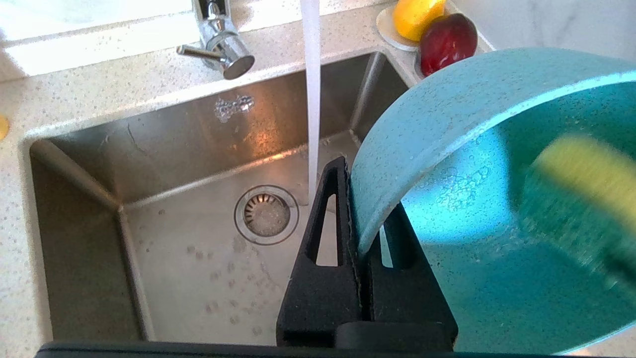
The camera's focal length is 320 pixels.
[request] Reading the image from right to left, which do you come to first, the drain or the dark red fruit at x=449, y=38?
[reply] the dark red fruit
[request] Which way should the dark red fruit at x=449, y=38 slide to reach the nearer side edge of the photo, right or left?
[reply] right
